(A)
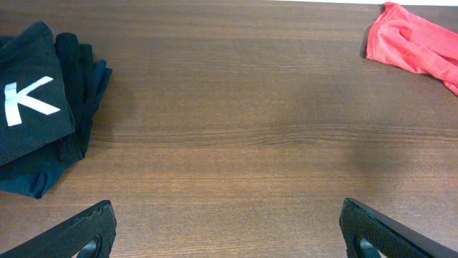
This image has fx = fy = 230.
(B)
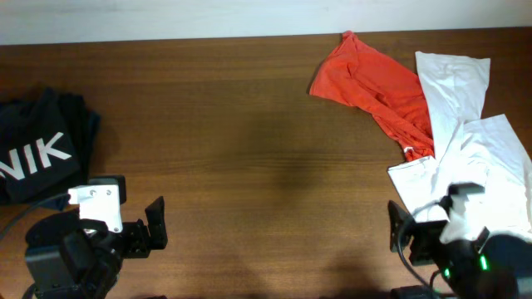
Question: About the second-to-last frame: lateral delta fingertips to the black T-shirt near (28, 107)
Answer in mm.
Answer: left 282

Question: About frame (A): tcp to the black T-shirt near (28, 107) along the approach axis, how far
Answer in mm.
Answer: 231

